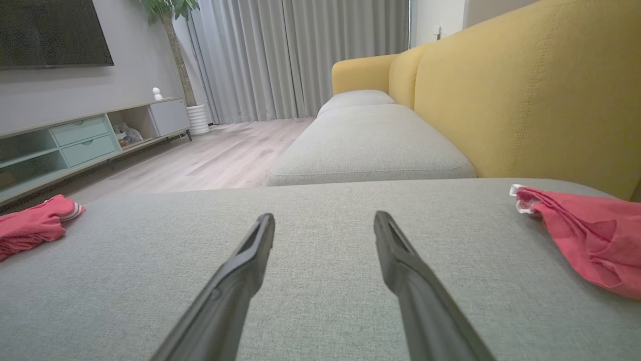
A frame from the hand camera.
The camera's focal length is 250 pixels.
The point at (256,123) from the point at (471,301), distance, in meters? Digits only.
3.797
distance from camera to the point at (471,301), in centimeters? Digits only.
20.7
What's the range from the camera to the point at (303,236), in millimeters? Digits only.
303
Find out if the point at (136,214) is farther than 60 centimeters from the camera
nope
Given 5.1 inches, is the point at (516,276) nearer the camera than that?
nope
